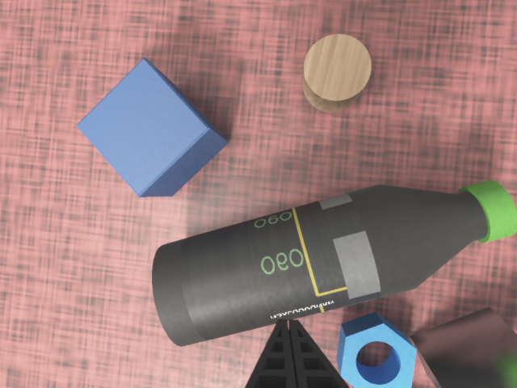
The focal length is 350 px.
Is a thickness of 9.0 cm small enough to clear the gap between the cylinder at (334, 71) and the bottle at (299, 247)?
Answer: No.
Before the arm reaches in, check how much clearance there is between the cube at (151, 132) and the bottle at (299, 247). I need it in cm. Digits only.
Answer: 2.7
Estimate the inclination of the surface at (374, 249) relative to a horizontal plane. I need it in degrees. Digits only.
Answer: 2
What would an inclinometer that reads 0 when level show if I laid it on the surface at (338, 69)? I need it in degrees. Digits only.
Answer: 0
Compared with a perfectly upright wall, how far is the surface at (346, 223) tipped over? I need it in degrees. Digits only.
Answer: 58
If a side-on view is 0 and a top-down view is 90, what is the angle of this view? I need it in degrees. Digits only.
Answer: 84
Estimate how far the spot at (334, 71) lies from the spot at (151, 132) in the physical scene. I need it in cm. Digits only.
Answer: 10.3
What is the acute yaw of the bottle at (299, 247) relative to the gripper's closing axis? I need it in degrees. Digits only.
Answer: 16
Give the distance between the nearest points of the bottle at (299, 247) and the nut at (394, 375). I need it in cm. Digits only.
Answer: 1.9
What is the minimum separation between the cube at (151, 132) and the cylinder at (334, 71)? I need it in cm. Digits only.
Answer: 5.6
